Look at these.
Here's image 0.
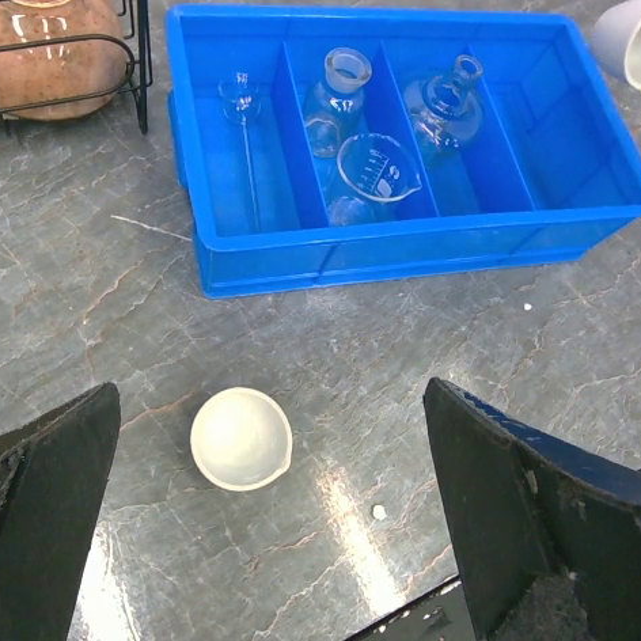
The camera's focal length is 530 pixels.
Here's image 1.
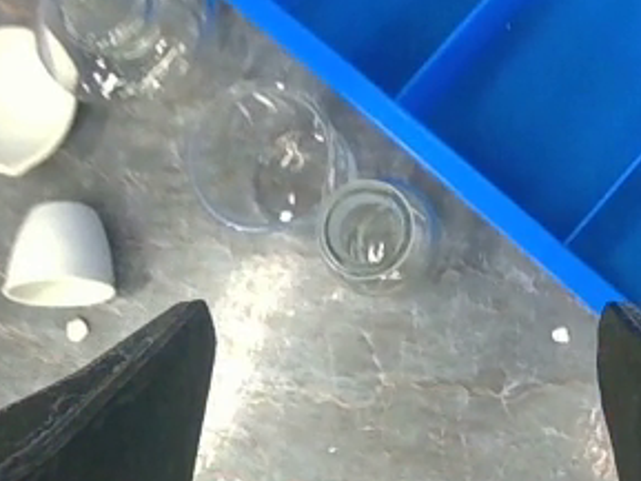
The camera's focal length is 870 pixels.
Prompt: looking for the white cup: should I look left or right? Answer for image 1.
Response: Left.

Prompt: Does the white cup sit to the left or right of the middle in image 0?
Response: Right.

